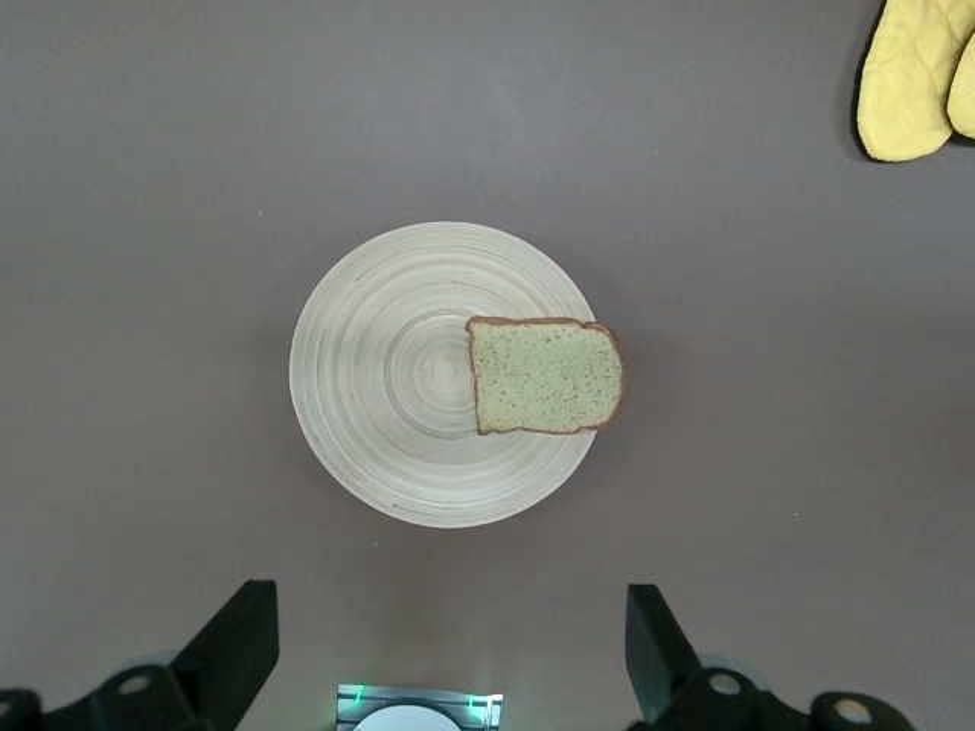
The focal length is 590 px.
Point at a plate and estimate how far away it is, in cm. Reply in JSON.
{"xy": [381, 357], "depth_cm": 57.5}
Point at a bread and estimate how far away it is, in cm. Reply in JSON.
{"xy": [546, 372], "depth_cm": 54.6}
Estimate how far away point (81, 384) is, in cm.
58.9
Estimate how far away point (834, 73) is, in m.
0.521
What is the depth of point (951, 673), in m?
0.697
